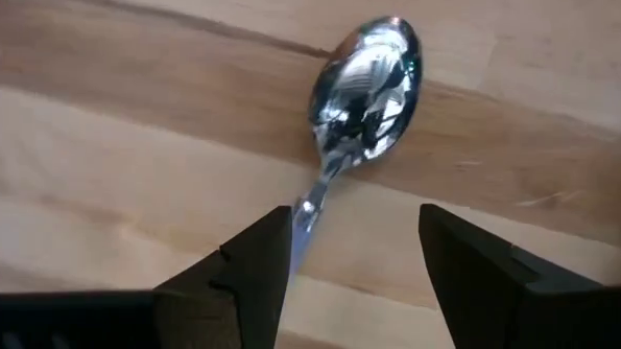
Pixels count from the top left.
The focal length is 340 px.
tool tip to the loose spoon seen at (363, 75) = 4.7 cm.
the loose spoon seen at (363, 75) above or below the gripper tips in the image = Above.
